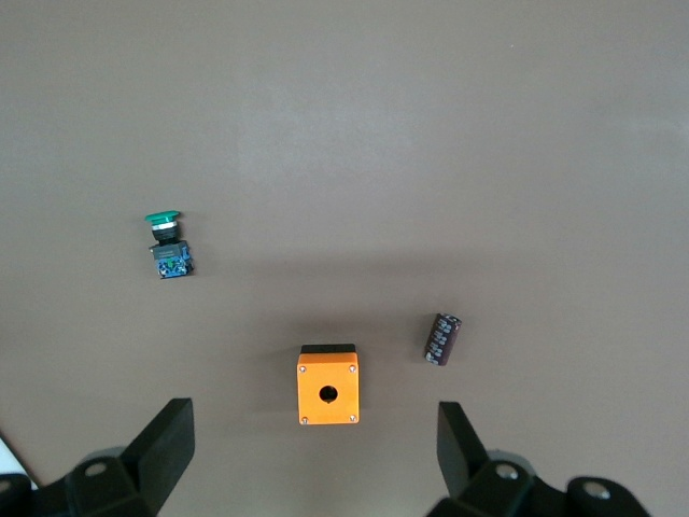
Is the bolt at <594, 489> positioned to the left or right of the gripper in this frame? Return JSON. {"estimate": "right"}
